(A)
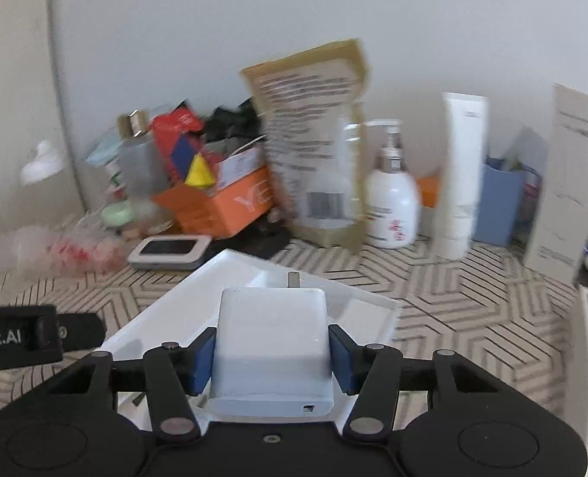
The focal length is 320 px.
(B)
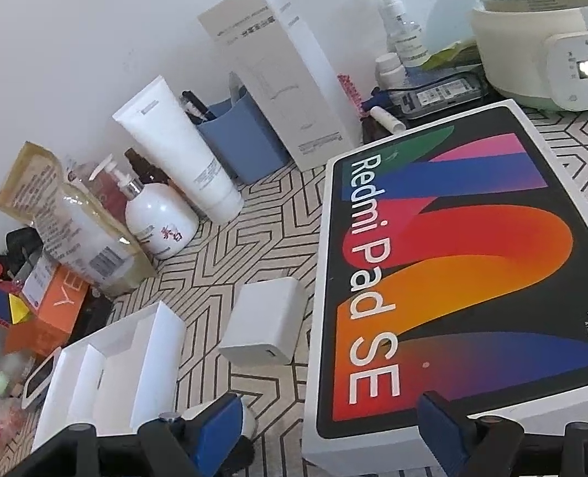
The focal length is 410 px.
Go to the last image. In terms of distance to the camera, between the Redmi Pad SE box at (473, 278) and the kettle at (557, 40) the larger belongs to the kettle.
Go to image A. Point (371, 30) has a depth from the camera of 0.37 m.
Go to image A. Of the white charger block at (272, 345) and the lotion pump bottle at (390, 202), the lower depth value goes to the white charger block.
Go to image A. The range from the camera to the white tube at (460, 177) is 0.29 m.
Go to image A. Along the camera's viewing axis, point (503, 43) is 0.29 m out.
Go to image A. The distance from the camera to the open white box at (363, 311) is 0.23 m.
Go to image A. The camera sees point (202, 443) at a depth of 0.05 m.
